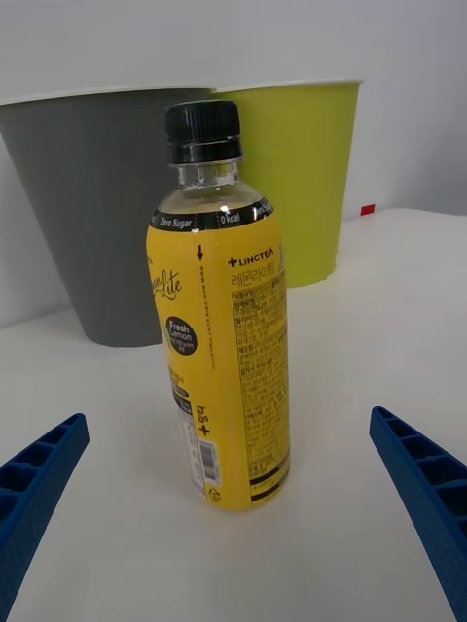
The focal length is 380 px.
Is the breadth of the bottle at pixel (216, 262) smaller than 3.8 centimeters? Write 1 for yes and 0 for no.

0

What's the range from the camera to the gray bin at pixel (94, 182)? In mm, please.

304 millimeters

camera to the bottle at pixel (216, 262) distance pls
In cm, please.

14.8 centimeters

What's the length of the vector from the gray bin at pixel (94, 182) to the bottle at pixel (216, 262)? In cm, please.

20.5 centimeters

